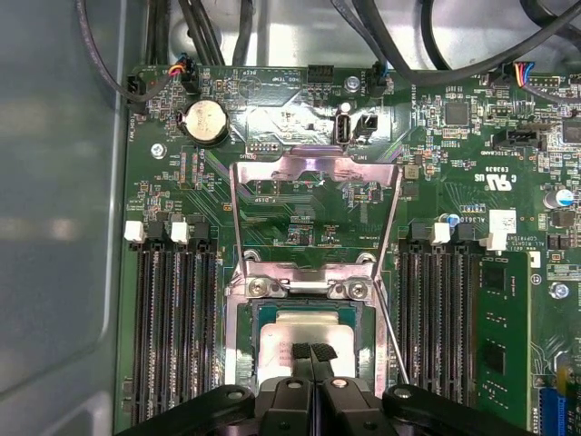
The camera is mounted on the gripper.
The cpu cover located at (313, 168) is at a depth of 16.5 cm.
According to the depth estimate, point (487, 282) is 15.7 cm from the camera.
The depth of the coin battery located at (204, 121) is 17.1 cm.
